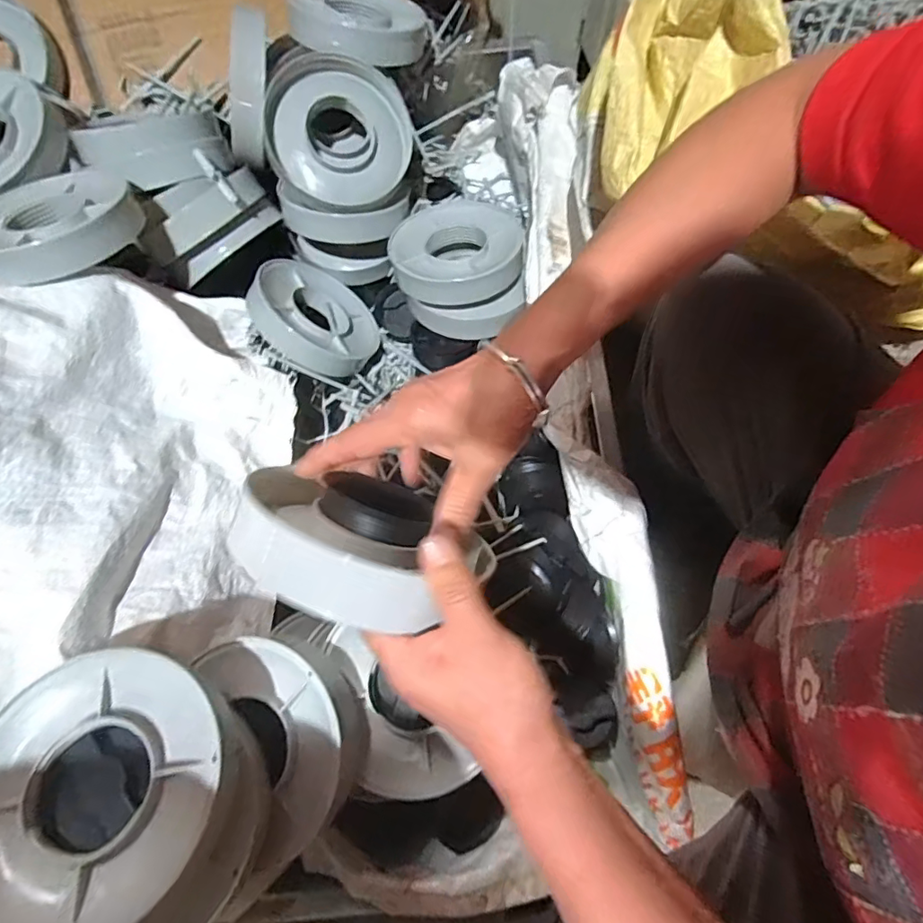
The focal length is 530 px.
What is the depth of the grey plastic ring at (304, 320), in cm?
63.6
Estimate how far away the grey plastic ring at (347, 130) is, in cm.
60.6
